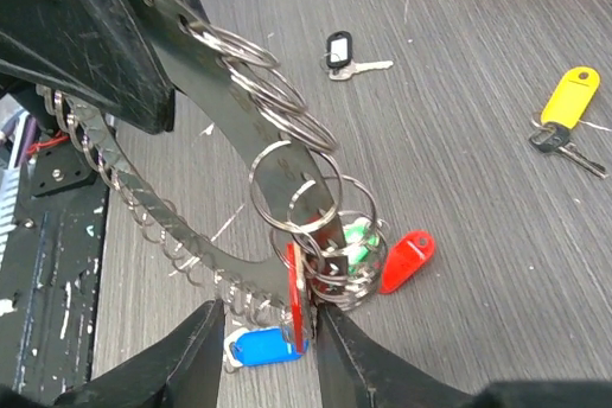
Which way would you flick the yellow key at 567,93, right or left from the camera's view, to shrink its gap to the plain red tag at 407,259? Left.
If the yellow key at 567,93 were nudged slightly rightward in the image, would it get farther sideways from the white label at 339,50? Yes.
If a push sent the plain red tag at 407,259 sliding toward the blue key at 262,348, which direction would it head from the camera's viewpoint, right or left? Left.
